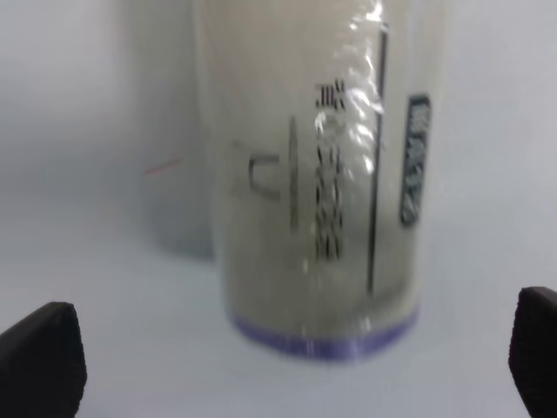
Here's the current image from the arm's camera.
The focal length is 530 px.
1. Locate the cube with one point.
I can't find the cube in this picture.
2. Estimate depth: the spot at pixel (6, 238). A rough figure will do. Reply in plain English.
201 millimeters from the camera.
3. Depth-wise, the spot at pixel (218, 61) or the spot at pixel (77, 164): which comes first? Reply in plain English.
Going with the spot at pixel (218, 61).
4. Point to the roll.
(318, 183)
